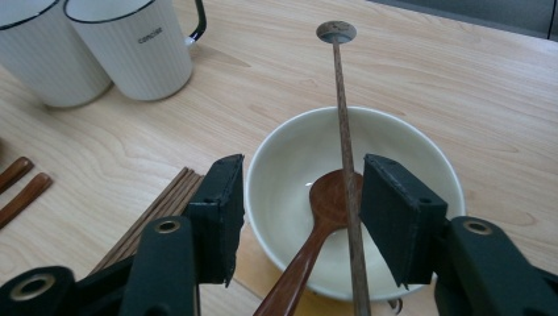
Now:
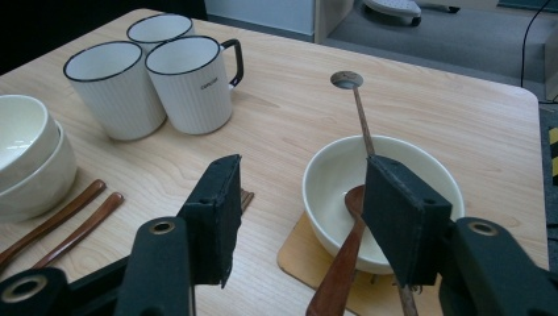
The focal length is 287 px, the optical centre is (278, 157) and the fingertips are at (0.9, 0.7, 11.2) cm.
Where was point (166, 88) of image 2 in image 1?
[95, 41]
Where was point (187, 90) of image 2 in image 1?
[120, 43]
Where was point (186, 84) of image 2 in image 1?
[116, 36]
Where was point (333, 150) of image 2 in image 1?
[297, 127]
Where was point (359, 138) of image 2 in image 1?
[334, 111]
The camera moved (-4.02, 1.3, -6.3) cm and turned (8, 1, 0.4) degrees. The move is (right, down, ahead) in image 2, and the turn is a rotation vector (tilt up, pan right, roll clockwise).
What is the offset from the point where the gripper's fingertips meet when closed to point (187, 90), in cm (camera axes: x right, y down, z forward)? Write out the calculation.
Same point in image 1: (120, 43)
Lens distortion: small
With the camera's turn undone = (120, 43) rotated by (-8, -1, -0.4) degrees = (120, 87)
Shift in x = 120 − 187 = -67 px
Pixels from centre = 120 − 278 = -158 px
Depth = (focal length × move right − pixels from centre × move ahead) / shift = (287 × (-4.02) − (-158) × (-6.3)) / (-67) = (-1153.74 − 995.4) / (-67) = -2149.14 / (-67) = 32.1 cm
Right of the camera ≈ -10.2 cm
Down from the camera ≈ -7.6 cm
From the fingertips = (right, down, depth) − fingertips = (-10.2, -7.6, 32.1) − (0.9, 0.7, 11.2) = (-11.1, -8.3, 20.9) cm
Between the fingers? no
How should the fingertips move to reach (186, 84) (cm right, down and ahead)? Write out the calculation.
Same point in image 1: (116, 36)
Lens distortion: small
With the camera's turn undone = (116, 36) rotated by (-8, -1, -0.4) degrees = (116, 81)
Shift in x = 116 − 186 = -70 px
Pixels from centre = 116 − 278 = -162 px
Depth = (focal length × move right − pixels from centre × move ahead) / shift = (287 × (-4.02) − (-162) × (-6.3)) / (-70) = (-1153.74 − 1020.6) / (-70) = -2174.34 / (-70) = 31.1 cm
Right of the camera = (x − centre x) × depth / focal length = (186 − 278) × 31.1 / 287 = -10.0 cm
Down from the camera = (y − centre y) × depth / focal length = (84 − 157) × 31.1 / 287 = -7.9 cm
From the fingertips = (right, down, depth) − fingertips = (-10.0, -7.9, 31.1) − (0.9, 0.7, 11.2) = (-10.9, -8.6, 19.9) cm
Between the fingers? no
